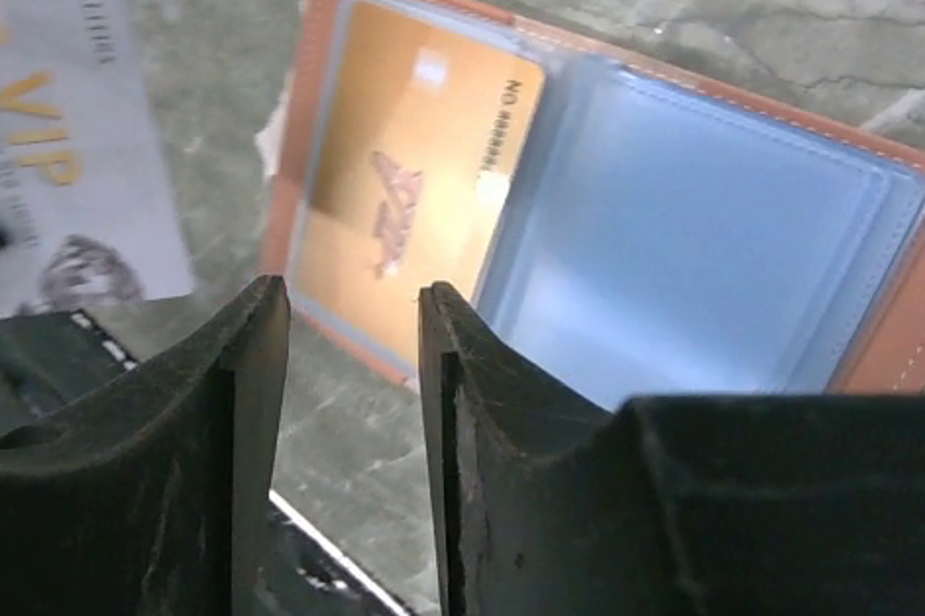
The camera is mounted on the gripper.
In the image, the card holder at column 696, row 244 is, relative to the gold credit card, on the right.
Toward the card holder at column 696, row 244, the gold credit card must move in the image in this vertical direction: down.
